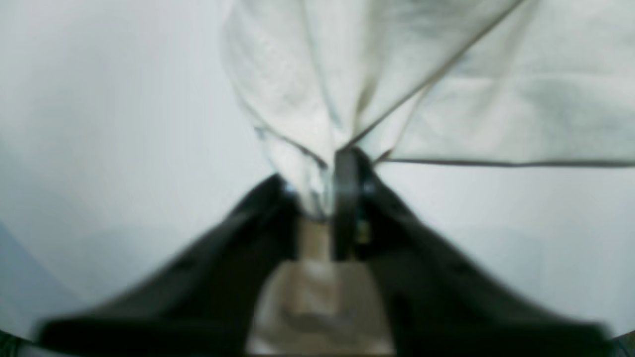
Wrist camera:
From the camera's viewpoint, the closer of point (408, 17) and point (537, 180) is point (408, 17).
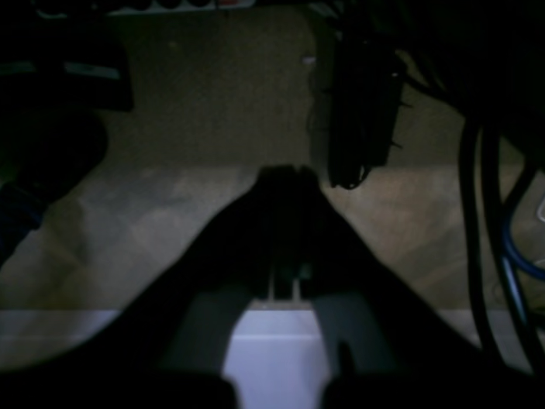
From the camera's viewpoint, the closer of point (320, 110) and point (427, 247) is point (320, 110).
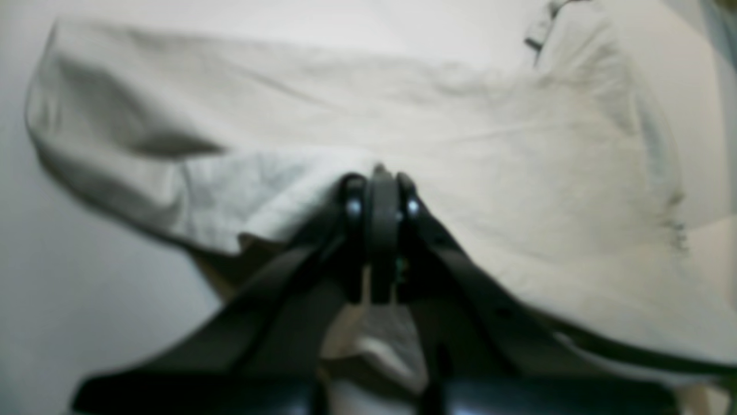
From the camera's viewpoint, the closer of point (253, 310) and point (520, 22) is point (253, 310).
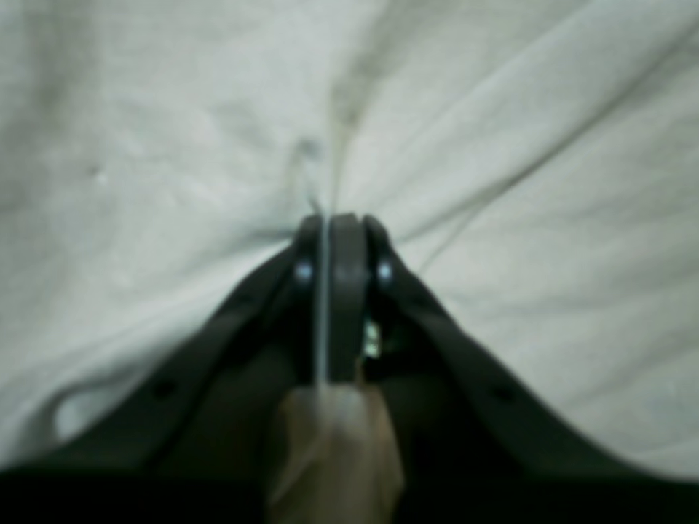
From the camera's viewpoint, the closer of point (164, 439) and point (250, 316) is point (164, 439).
